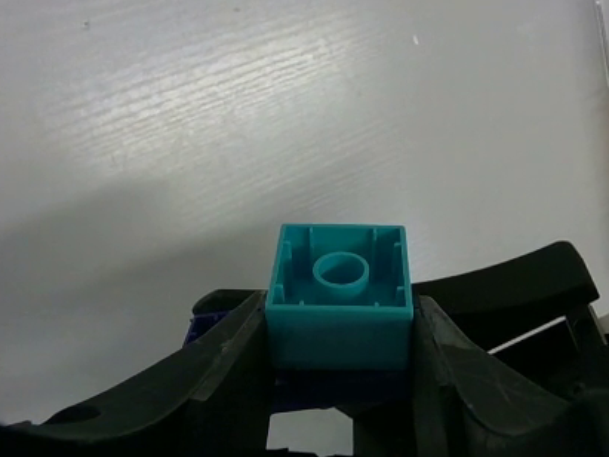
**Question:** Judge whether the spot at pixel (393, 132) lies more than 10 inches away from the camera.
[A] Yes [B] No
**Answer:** [A] Yes

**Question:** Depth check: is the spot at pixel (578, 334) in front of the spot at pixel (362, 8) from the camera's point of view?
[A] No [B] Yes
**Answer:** [B] Yes

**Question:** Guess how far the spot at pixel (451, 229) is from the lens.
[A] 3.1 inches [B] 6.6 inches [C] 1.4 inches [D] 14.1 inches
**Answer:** [D] 14.1 inches

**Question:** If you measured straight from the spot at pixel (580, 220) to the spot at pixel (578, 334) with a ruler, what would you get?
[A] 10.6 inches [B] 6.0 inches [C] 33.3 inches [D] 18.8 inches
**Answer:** [A] 10.6 inches

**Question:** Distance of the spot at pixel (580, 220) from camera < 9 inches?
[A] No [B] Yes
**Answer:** [A] No

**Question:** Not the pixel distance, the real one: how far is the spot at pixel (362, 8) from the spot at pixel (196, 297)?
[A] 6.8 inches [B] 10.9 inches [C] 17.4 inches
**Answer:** [A] 6.8 inches

